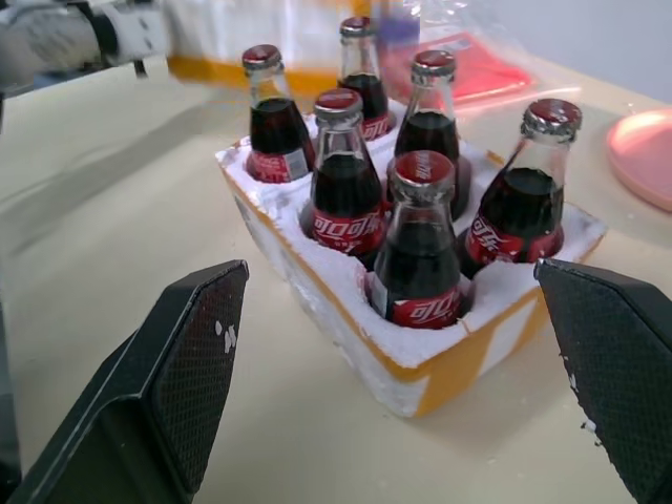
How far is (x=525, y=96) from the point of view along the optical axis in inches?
20.20

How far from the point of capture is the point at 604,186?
0.397 m

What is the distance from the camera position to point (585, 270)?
0.087 m

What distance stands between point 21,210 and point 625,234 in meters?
0.621

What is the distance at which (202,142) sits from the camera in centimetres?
52.6

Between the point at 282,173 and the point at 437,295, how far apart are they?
16.9 centimetres

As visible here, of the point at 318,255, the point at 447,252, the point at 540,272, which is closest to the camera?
the point at 540,272

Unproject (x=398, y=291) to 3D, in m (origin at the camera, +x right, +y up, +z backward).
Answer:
(0.035, -0.020, -0.215)

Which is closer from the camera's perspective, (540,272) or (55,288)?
(540,272)

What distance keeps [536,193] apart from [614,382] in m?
0.175

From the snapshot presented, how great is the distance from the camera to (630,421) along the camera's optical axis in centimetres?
6.9

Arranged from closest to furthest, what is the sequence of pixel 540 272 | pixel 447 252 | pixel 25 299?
pixel 540 272
pixel 447 252
pixel 25 299

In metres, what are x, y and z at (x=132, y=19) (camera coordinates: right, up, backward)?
(-0.211, 0.248, -0.436)

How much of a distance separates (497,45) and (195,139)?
0.449 meters

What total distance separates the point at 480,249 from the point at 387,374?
0.096m

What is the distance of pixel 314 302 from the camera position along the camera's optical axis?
289 millimetres

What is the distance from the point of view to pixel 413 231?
0.654ft

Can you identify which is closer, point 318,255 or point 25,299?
point 318,255

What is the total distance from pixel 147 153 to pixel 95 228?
134mm

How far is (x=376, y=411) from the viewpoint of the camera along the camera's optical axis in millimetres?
270

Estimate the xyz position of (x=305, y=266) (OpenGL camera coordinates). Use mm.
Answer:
(-16, -9, -261)

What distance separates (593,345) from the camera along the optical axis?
7.9cm

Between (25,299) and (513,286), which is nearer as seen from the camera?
(513,286)
